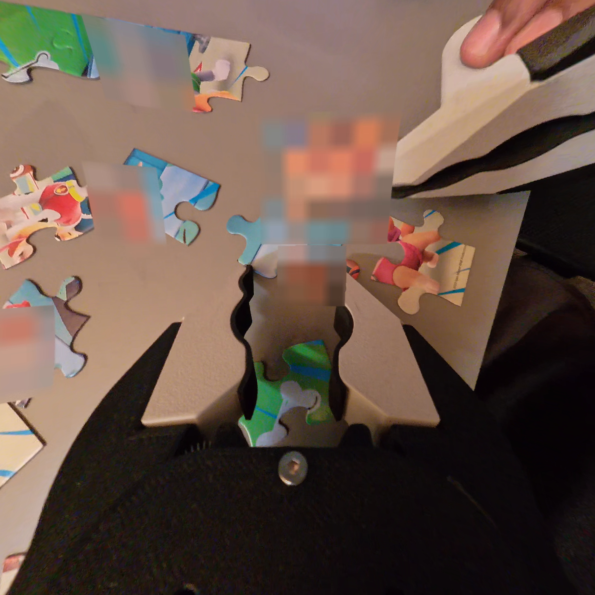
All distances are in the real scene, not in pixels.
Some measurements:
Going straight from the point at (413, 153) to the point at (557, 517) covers twenty-one centimetres.
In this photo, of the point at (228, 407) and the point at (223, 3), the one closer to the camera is the point at (228, 407).
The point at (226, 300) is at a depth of eleven centimetres.
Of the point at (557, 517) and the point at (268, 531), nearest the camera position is the point at (268, 531).
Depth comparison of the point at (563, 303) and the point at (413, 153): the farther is the point at (563, 303).
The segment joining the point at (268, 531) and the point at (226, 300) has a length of eight centimetres.
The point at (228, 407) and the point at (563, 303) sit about thirty-three centimetres from each other.
